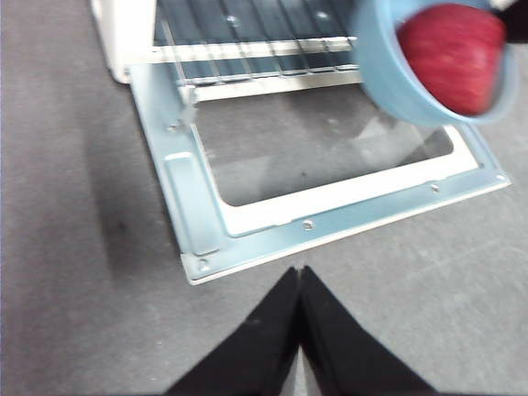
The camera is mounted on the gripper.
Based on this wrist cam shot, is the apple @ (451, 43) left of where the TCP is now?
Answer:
No.
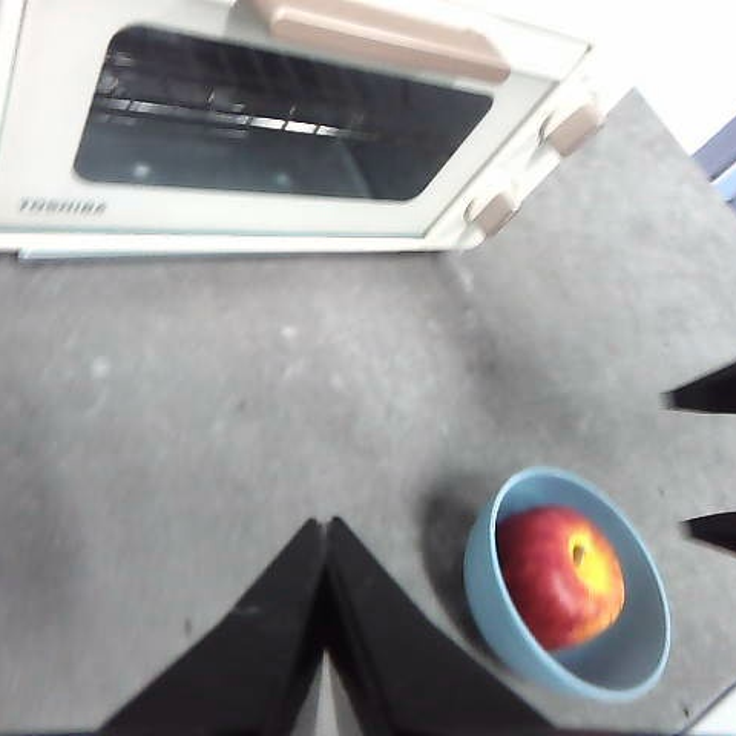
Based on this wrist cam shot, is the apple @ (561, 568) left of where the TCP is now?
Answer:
No.
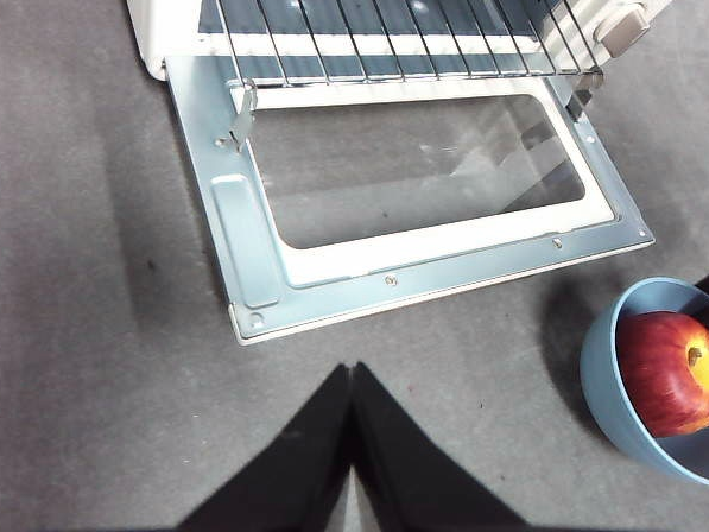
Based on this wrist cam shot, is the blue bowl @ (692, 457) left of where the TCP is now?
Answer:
No.
